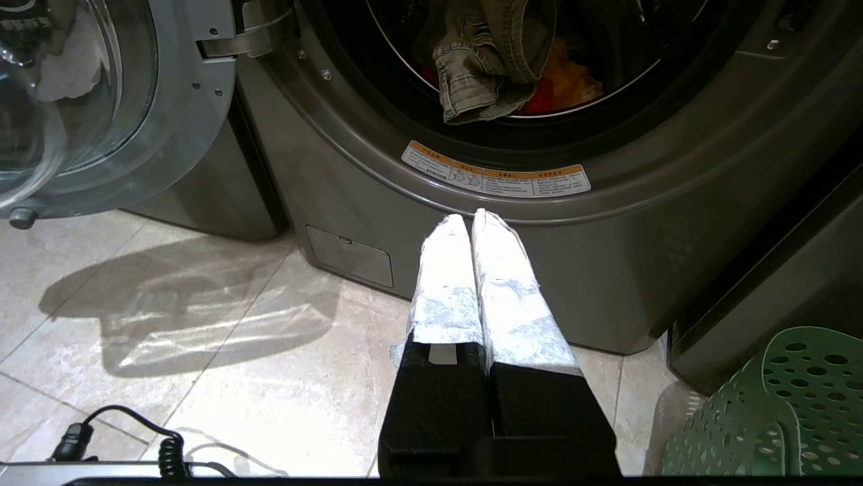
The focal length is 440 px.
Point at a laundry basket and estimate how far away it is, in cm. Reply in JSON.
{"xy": [775, 418], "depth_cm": 37.2}
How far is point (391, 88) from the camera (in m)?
0.545
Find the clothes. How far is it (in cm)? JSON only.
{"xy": [498, 75], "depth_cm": 56.7}
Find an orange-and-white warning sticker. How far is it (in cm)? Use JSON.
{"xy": [496, 176], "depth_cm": 55.5}
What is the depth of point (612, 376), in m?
0.739
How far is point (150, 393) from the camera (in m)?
0.712
